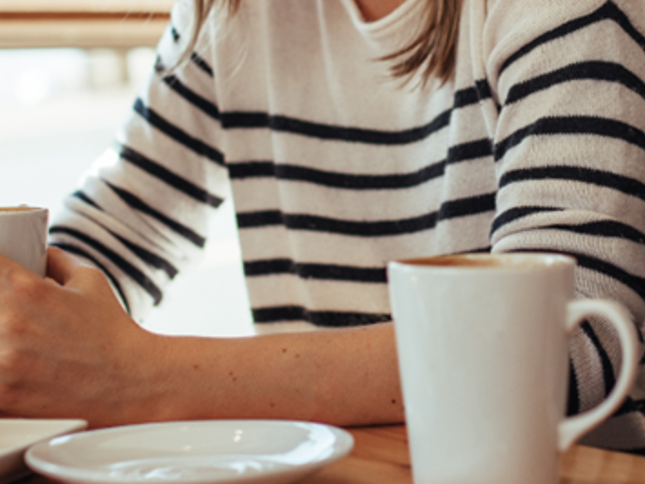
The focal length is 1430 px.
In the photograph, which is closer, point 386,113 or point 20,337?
point 20,337

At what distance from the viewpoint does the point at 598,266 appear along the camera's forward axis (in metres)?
1.12

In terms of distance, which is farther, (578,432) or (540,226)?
(540,226)

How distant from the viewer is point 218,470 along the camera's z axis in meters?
0.82

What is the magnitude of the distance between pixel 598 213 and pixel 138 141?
592 mm

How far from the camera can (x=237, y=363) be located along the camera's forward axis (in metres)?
1.05

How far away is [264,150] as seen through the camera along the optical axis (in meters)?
1.55

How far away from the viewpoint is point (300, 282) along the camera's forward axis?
5.14 feet

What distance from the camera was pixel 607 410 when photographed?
2.56ft

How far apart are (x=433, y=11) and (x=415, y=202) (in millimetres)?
194

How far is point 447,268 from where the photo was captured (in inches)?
30.1

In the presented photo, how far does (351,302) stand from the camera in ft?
4.99

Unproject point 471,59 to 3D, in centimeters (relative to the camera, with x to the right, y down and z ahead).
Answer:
(14, -17, 135)

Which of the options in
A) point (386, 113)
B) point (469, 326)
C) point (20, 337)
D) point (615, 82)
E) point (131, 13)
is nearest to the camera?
point (469, 326)

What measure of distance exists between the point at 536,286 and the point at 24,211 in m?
0.44

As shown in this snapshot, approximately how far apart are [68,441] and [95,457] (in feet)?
0.09

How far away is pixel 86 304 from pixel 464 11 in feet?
1.73

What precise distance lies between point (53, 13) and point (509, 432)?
6.68ft

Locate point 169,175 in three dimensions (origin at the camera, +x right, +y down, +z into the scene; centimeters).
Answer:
(-17, -7, 156)

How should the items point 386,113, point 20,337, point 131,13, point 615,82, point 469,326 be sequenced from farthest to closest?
1. point 131,13
2. point 386,113
3. point 615,82
4. point 20,337
5. point 469,326

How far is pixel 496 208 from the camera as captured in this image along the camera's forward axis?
4.08 ft

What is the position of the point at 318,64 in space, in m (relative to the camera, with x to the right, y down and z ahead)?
(0.00, -0.19, 1.52)

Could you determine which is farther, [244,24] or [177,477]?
[244,24]
